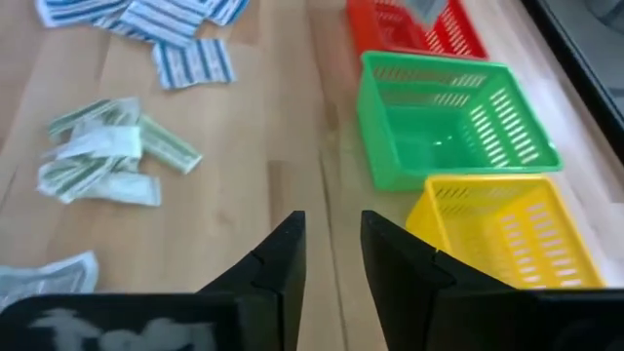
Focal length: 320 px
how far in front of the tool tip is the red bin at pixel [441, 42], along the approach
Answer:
Approximately 28.2 cm.
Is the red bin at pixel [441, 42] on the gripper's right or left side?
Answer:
Right.
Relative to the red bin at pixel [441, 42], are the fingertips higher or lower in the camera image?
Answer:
Lower.
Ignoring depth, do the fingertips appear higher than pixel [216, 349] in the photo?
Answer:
Yes.
